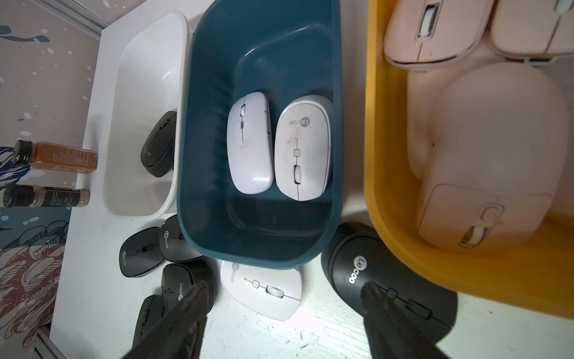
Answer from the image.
Rejecting the object shown lower in the frame, which of the black mouse at (140, 252) or the stray mouse at (250, 155) would be chosen?
A. the stray mouse
B. the black mouse
A
With zero at the image's left edge, would a horizontal ruler reading at the stray mouse at (250, 155) exceed one at the black mouse at (140, 252)?
A. yes
B. no
A
Which edge should a side-to-side scan start from, right or left, if the black mouse at (140, 252) is meant to come ahead of the stray mouse at (250, 155)?
A. right
B. left
B
Suppose a cable pulls the black mouse at (140, 252) and the white mouse at (266, 289) toward the lens at the same speed. Does the white mouse at (266, 289) arrive first?
A. no
B. yes
B
